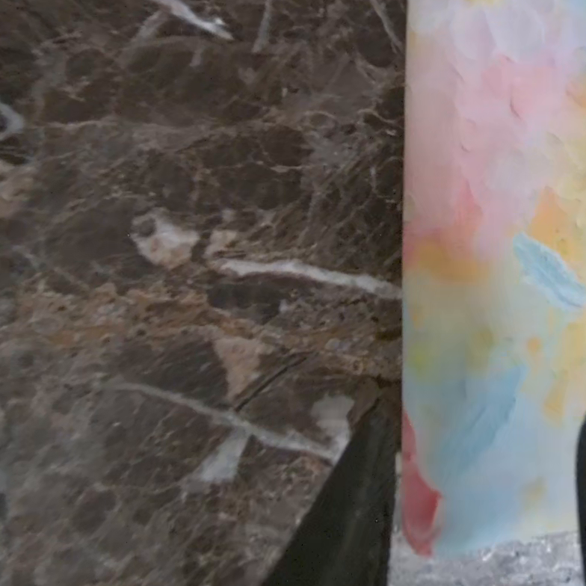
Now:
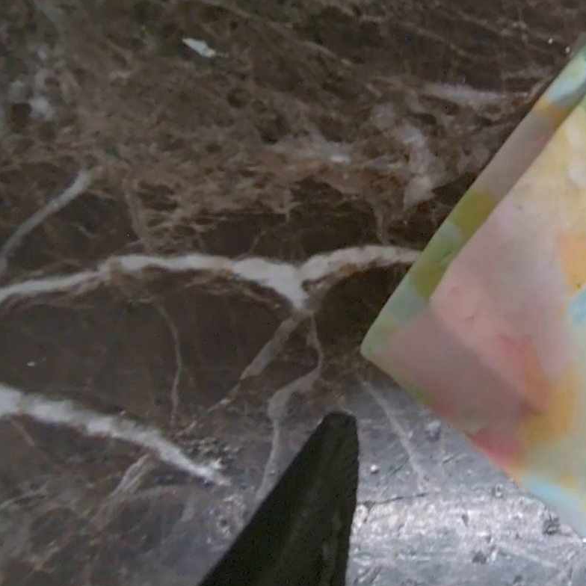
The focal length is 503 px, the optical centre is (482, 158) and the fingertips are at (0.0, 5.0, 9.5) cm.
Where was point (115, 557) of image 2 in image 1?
[136, 92]
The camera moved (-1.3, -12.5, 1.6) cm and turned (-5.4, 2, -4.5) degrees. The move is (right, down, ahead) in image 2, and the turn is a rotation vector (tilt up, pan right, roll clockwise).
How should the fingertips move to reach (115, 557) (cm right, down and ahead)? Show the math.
Same point in image 1: (136, 92)
Lens distortion: small
Corrected for the turn = (136, 92) rotated by (5.4, -2, 4.5) degrees = (111, 12)
Shift in y = 12 - 557 = -545 px
Pixels from centre = 12 - 158 = -146 px
Depth = (focal length * move down - pixels from centre * move ahead) / shift = (503 * (-12.5) - (-146) * 1.6) / (-545) = (-6287.5 - (-233.6)) / (-545) = -6053.9 / (-545) = 11.1 cm
Right of the camera: about -8.1 cm
Down from the camera: about 8.3 cm
Offset = (right, down, depth) - fingertips = (-8.1, 8.3, 11.1) - (0.0, 5.0, 9.5) = (-8.1, 3.3, 1.6) cm
Is that point where the fingertips would close? no
